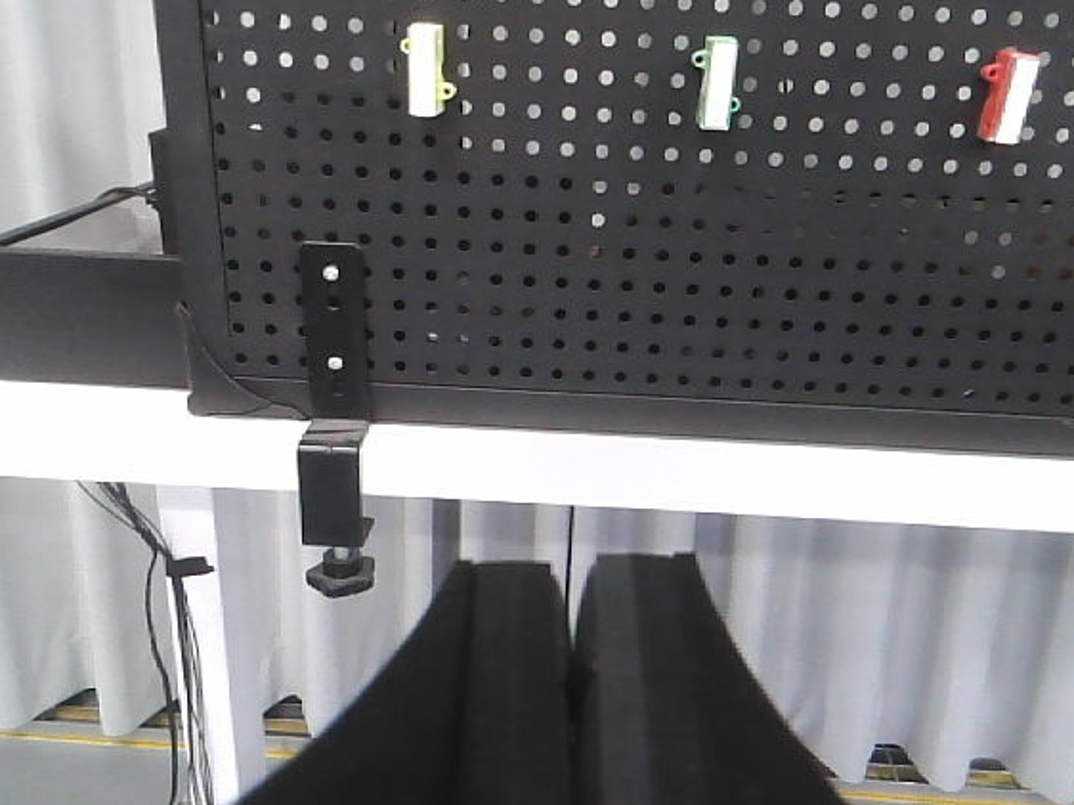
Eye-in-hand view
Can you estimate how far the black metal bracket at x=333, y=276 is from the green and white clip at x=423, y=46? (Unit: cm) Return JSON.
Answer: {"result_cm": 11.6}
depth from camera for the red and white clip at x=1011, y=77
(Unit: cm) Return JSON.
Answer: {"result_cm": 40.2}
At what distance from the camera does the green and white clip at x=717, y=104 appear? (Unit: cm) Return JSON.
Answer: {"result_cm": 40.4}
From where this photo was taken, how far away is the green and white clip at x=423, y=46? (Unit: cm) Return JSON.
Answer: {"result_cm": 40.5}
